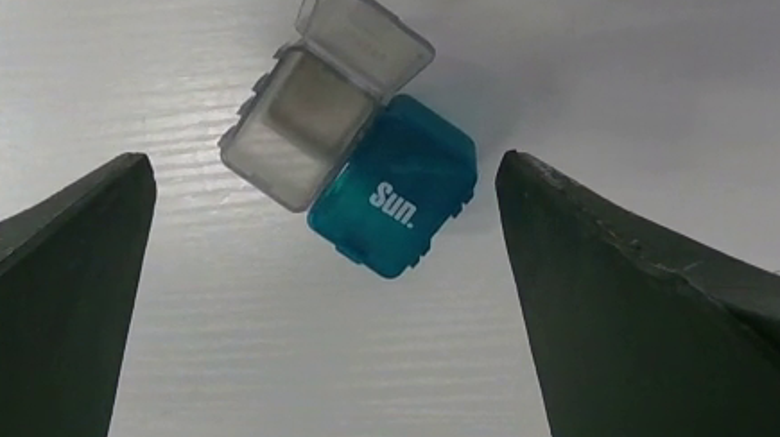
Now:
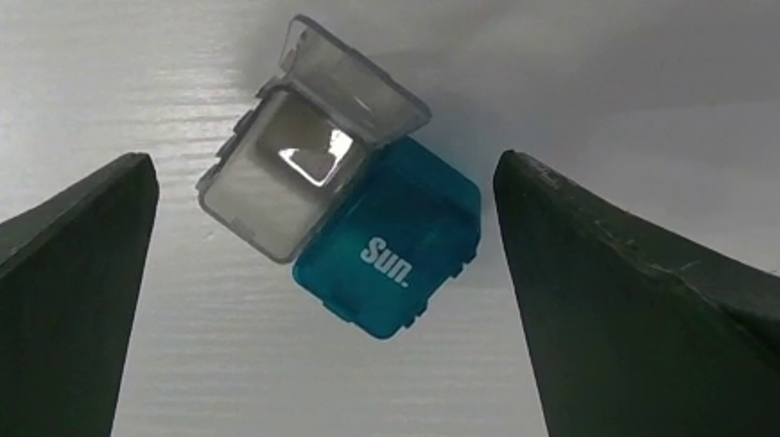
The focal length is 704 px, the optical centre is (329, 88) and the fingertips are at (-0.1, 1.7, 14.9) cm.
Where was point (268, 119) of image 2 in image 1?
[283, 79]
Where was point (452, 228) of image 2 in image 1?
[452, 171]
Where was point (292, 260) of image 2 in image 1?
[306, 208]
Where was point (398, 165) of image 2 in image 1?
[402, 116]
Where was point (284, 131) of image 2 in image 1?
[296, 94]
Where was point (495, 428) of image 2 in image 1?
[492, 369]
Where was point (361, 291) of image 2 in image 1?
[370, 233]
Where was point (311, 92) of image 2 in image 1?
[324, 51]
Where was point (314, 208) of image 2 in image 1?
[324, 165]
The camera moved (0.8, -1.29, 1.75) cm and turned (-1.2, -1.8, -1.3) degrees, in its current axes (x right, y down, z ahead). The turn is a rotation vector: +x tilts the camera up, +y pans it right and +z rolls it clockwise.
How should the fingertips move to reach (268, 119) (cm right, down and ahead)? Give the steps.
Match in image 1: (283, 79)
Lens distortion: small
Corrected for the turn = (283, 79) rotated by (1.2, 1.8, 1.3) degrees = (306, 63)
Disparity in y = 63 - 119 = -56 px
Pixels from centre = 63 - 88 = -25 px
Depth = (focal length * move down - pixels from centre * move ahead) / disparity = (704 * (-1.29) - (-25) * 1.75) / (-56) = (-908.16 - (-43.75)) / (-56) = -864.41 / (-56) = 15.4 cm
Right of the camera = (x - centre x) * depth / focal length = (268 - 329) * 15.4 / 704 = -1.3 cm
Down from the camera = (y - centre y) * depth / focal length = (119 - 88) * 15.4 / 704 = 0.7 cm
From the fingertips = (right, down, depth) - fingertips = (-1.3, 0.7, 15.4) - (-0.1, 1.7, 14.9) = (-1.2, -1.0, 0.5) cm
Between the fingers? maybe
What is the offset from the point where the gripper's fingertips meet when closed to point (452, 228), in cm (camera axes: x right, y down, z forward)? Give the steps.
Match in image 1: (452, 171)
Lens distortion: small
Corrected for the turn = (452, 171) rotated by (1.2, 1.8, 1.3) degrees = (473, 160)
Disparity in y = 160 - 228 = -68 px
Pixels from centre = 160 - 88 = 72 px
Depth = (focal length * move down - pixels from centre * move ahead) / disparity = (704 * (-1.29) - 72 * 1.75) / (-68) = (-908.16 - 126) / (-68) = -1034.16 / (-68) = 15.2 cm
Right of the camera = (x - centre x) * depth / focal length = (452 - 329) * 15.2 / 704 = 2.7 cm
Down from the camera = (y - centre y) * depth / focal length = (228 - 88) * 15.2 / 704 = 3.0 cm
From the fingertips = (right, down, depth) - fingertips = (2.7, 3.0, 15.2) - (-0.1, 1.7, 14.9) = (2.8, 1.3, 0.3) cm
Between the fingers? maybe
